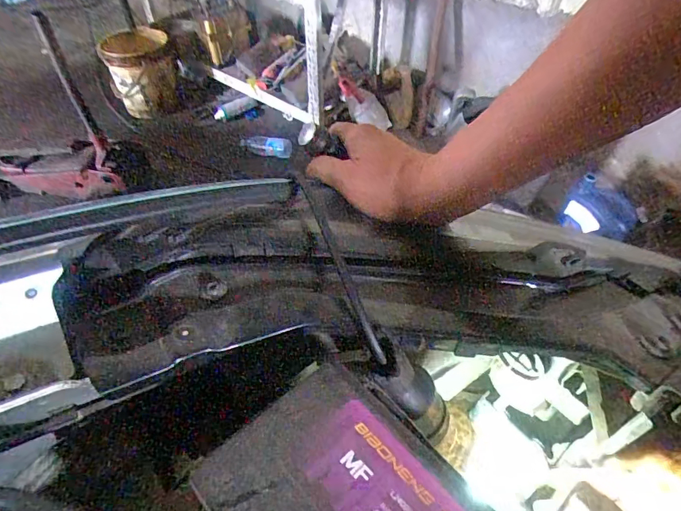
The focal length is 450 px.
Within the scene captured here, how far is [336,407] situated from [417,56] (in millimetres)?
2244

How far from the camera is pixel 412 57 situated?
85.51 inches

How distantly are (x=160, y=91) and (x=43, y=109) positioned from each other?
477mm

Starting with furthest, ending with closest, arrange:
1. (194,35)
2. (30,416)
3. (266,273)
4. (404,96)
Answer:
(404,96) > (194,35) > (266,273) > (30,416)

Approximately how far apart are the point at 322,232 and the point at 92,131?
1391 millimetres

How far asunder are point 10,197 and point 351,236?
1657mm

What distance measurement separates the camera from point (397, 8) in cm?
189.1

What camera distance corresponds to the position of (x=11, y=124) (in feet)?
4.47

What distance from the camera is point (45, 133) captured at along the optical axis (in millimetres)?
1402

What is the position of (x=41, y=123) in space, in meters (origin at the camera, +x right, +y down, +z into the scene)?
(-0.915, -0.403, 1.380)

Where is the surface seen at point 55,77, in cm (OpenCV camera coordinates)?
(-82.7, -51.7, 131.1)

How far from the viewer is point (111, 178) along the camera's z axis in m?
1.47

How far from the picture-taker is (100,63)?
1.62 m

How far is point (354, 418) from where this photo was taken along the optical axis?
0.762 ft

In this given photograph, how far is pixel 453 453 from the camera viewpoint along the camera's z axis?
32.5cm

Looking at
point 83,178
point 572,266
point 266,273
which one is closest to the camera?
point 266,273

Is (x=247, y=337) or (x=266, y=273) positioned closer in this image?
(x=247, y=337)

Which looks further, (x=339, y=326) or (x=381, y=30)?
(x=381, y=30)

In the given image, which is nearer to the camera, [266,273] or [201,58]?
[266,273]

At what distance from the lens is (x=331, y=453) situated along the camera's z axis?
219 millimetres

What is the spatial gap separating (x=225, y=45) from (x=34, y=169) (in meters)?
0.82

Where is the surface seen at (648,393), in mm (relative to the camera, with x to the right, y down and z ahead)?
(180, 81, 265)

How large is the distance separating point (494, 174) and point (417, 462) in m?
0.22
